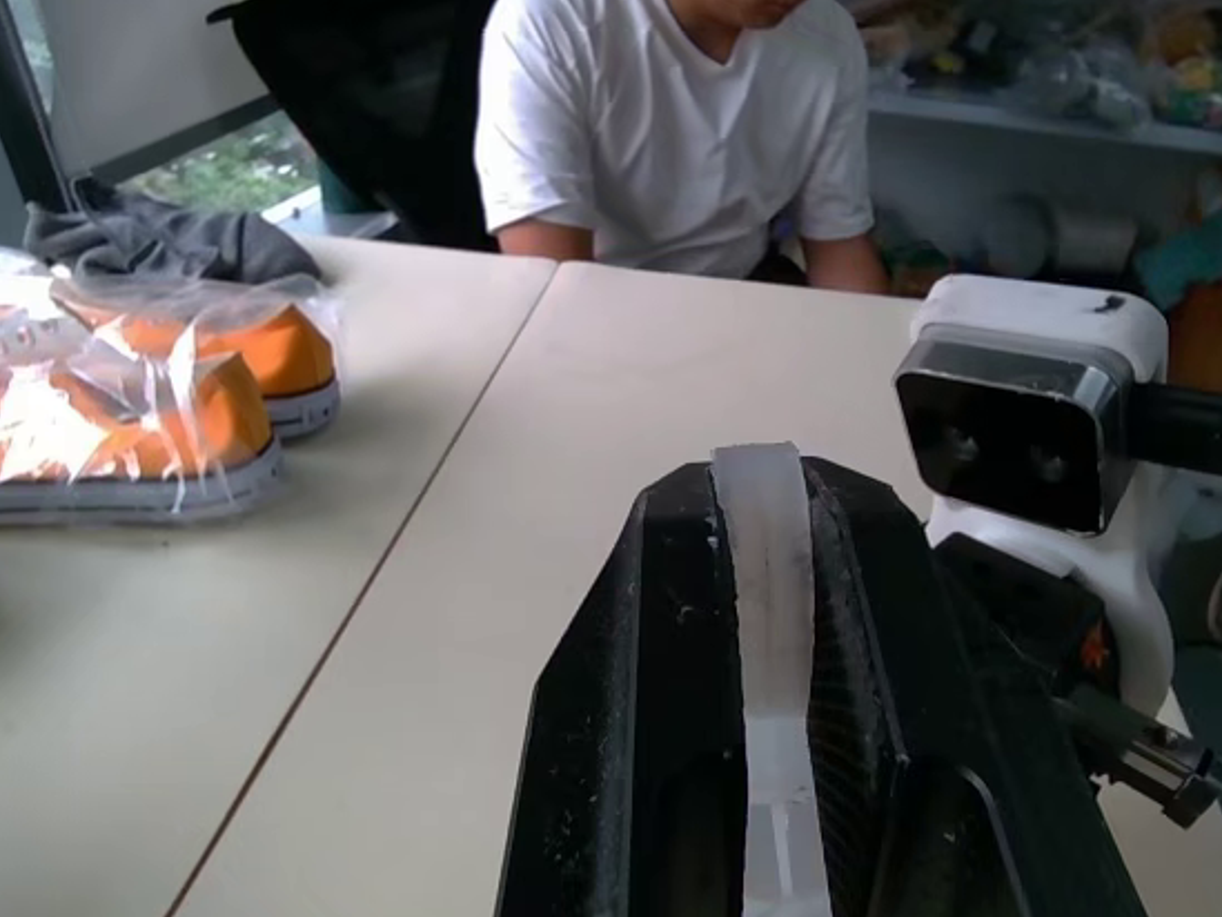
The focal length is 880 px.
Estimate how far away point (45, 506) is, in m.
0.417
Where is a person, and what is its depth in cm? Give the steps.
Pixel: (668, 90)
Endpoints: (480, 86), (867, 91)
Span in the image = sqrt((867 - 480)^2 + (91 - 86)^2) = 387 px
True span: about 43.1 cm
Depth = focal length * true span / span in the image = 880 * 43.1 / 387 = 98.0 cm
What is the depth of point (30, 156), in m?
0.882
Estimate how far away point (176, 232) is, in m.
0.641
